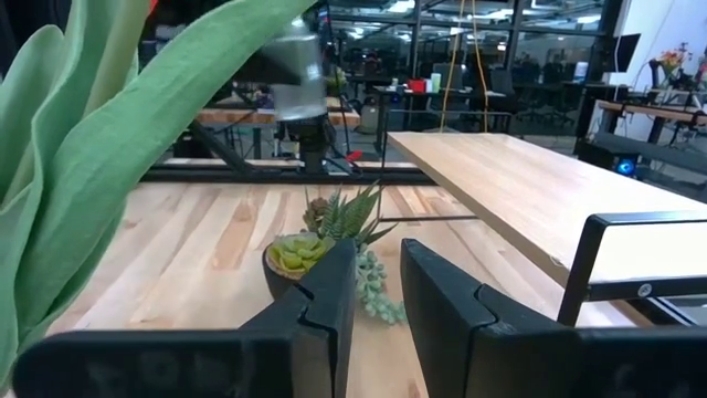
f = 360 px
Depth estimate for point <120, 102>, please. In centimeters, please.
Roughly 6.8 cm.

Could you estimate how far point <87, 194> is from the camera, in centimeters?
The camera is 6.8 cm from point <87, 194>.

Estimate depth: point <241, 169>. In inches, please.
Roughly 29.3 in from the viewpoint.

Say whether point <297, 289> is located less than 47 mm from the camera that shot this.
No.

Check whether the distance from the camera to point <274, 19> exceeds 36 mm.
Yes.

